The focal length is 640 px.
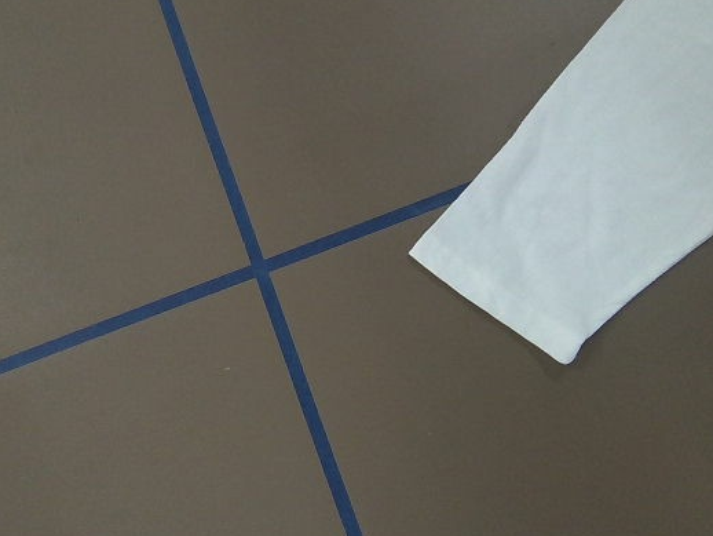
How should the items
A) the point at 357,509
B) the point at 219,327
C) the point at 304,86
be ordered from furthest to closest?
the point at 304,86 > the point at 219,327 > the point at 357,509

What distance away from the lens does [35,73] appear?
494 mm

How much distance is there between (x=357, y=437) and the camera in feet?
1.410

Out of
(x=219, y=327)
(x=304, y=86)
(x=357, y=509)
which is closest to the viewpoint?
(x=357, y=509)

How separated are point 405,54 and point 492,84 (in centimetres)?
6.8

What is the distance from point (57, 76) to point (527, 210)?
37.0cm

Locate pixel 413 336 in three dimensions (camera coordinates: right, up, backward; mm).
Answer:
(39, -48, -442)

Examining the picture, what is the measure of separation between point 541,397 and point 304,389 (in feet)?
0.522

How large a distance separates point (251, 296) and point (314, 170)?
10.3 centimetres

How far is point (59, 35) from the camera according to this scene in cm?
49.9

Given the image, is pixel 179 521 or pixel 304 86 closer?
pixel 179 521

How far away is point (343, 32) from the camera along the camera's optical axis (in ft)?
1.605

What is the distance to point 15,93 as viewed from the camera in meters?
0.491

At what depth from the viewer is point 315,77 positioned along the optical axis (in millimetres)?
483

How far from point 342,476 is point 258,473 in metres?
0.057

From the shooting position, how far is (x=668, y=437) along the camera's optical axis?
422 mm

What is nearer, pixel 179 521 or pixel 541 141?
pixel 179 521

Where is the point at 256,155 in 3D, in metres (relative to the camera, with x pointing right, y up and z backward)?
(-0.074, 0.083, -0.473)

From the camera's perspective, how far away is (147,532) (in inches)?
16.64

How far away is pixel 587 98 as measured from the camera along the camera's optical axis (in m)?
0.470

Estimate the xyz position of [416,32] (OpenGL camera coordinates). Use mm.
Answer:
(44, 175, -487)

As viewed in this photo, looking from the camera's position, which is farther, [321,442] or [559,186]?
[559,186]

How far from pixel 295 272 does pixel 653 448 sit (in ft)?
0.870
